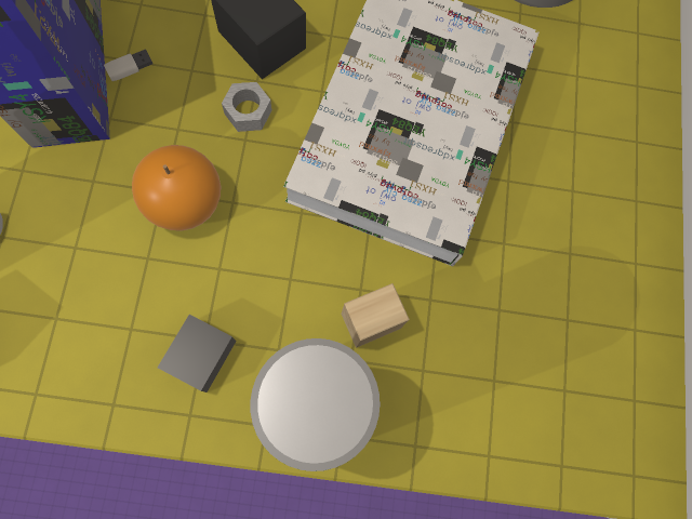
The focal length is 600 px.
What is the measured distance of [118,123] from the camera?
46.9cm

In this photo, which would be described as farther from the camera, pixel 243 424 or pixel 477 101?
pixel 477 101

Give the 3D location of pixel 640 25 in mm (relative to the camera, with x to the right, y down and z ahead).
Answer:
(257, -204, 521)

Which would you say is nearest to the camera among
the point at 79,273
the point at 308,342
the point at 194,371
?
the point at 308,342

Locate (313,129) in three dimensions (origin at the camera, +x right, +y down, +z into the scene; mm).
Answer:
(-24, -95, 442)

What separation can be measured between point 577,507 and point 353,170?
0.931 ft

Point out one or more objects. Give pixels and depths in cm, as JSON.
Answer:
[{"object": "block", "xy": [197, 354], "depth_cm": 40.3}]

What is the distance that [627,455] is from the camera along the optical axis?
1.398 ft

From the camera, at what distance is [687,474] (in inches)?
16.70

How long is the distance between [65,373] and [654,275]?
1.439 ft

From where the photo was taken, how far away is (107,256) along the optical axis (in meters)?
0.44

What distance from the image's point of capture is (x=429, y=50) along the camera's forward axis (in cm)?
46.5

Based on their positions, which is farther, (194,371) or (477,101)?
(477,101)

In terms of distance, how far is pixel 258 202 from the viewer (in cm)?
45.9

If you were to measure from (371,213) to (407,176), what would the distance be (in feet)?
0.13

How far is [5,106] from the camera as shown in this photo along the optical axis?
1.317 feet

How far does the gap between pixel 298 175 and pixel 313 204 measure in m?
0.03

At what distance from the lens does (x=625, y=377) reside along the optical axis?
1.445 ft
